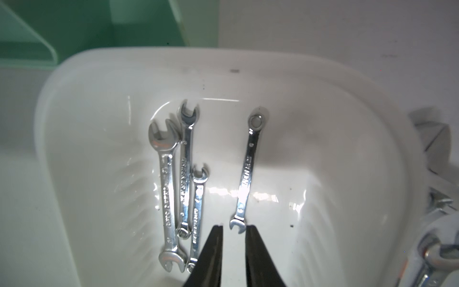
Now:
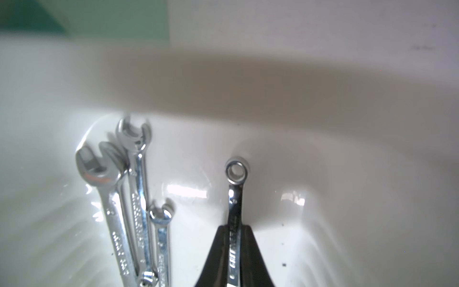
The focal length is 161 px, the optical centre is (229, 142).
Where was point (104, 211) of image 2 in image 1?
[160, 170]
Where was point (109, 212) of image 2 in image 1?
[163, 171]
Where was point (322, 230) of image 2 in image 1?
[322, 195]
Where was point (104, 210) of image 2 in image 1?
[160, 169]
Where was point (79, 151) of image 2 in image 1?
[151, 124]
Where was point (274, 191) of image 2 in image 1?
[284, 160]
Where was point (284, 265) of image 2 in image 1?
[291, 226]
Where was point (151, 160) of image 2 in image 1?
[197, 135]
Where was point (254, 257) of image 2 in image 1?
on the gripper
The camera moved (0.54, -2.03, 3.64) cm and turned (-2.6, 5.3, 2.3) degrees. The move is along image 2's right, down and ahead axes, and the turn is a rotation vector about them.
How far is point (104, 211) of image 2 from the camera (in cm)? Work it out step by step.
Match in image 1: (160, 170)
Lens distortion: small, but non-square pixels can throw off triangulation
Depth by eye ≈ 10.3 cm
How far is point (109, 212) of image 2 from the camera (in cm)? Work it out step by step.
Match in image 1: (163, 171)
Lens distortion: small, but non-square pixels can throw off triangulation
Depth by eye ≈ 10.3 cm
